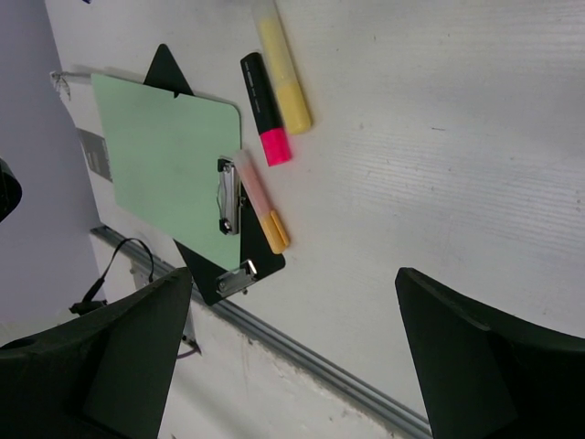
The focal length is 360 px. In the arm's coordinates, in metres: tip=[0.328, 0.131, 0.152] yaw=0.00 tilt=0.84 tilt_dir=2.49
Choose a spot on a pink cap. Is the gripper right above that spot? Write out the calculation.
Pink cap: pixel (275, 147)
Spot straight below the gripper: (441, 190)
Gap right in the picture: about -0.155 m
Gap up in the picture: about 0.017 m
Picture right, in the arm's axes = (cos(yaw), sin(yaw)) = (cos(0.00), sin(0.00)) = (1.000, 0.000)
Picture up, in the arm's axes = (-sin(yaw), cos(yaw)) = (0.000, 1.000)
Move = gap right * picture right + gap up * picture up = -0.155 * (1.000, 0.000) + 0.017 * (0.000, 1.000) = (-0.155, 0.017) m
New position = tip + move = (0.328, 0.131) + (-0.155, 0.017) = (0.173, 0.148) m
Length of the move = sqrt((-0.155)^2 + 0.017^2) = 0.156 m
Lined up (within 0.02 m)? 0.156 >= 0.02, so no
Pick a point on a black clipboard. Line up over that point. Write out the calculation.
Black clipboard: pixel (208, 274)
Spot straight below the gripper: (441, 190)
Gap right in the picture: about -0.314 m
Gap up in the picture: about -0.186 m
Picture right, in the arm's axes = (cos(yaw), sin(yaw)) = (cos(0.00), sin(0.00)) = (1.000, 0.000)
Picture up, in the arm's axes = (-sin(yaw), cos(yaw)) = (0.000, 1.000)
Move = gap right * picture right + gap up * picture up = -0.314 * (1.000, 0.000) + (-0.186) * (0.000, 1.000) = (-0.314, -0.186) m
New position = tip + move = (0.328, 0.131) + (-0.314, -0.186) = (0.014, -0.055) m
Length of the move = sqrt((-0.314)^2 + (-0.186)^2) = 0.365 m
Lined up before the move (within 0.02 m)? 0.365 >= 0.02, so no
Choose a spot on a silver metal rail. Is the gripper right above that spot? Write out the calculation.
Silver metal rail: pixel (302, 352)
Spot straight below the gripper: (441, 190)
Gap right in the picture: about -0.142 m
Gap up in the picture: about -0.236 m
Picture right, in the arm's axes = (cos(yaw), sin(yaw)) = (cos(0.00), sin(0.00)) = (1.000, 0.000)
Picture up, in the arm's axes = (-sin(yaw), cos(yaw)) = (0.000, 1.000)
Move = gap right * picture right + gap up * picture up = -0.142 * (1.000, 0.000) + (-0.236) * (0.000, 1.000) = (-0.142, -0.236) m
New position = tip + move = (0.328, 0.131) + (-0.142, -0.236) = (0.186, -0.105) m
Length of the move = sqrt((-0.142)^2 + (-0.236)^2) = 0.275 m
Lined up (within 0.02 m)? 0.275 >= 0.02, so no
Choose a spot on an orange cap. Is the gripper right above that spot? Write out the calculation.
Orange cap: pixel (273, 233)
Spot straight below the gripper: (441, 190)
Gap right in the picture: about -0.161 m
Gap up in the picture: about -0.074 m
Picture right, in the arm's axes = (cos(yaw), sin(yaw)) = (cos(0.00), sin(0.00)) = (1.000, 0.000)
Picture up, in the arm's axes = (-sin(yaw), cos(yaw)) = (0.000, 1.000)
Move = gap right * picture right + gap up * picture up = -0.161 * (1.000, 0.000) + (-0.074) * (0.000, 1.000) = (-0.161, -0.074) m
New position = tip + move = (0.328, 0.131) + (-0.161, -0.074) = (0.167, 0.057) m
Length of the move = sqrt((-0.161)^2 + (-0.074)^2) = 0.177 m
Lined up (within 0.02 m)? 0.177 >= 0.02, so no
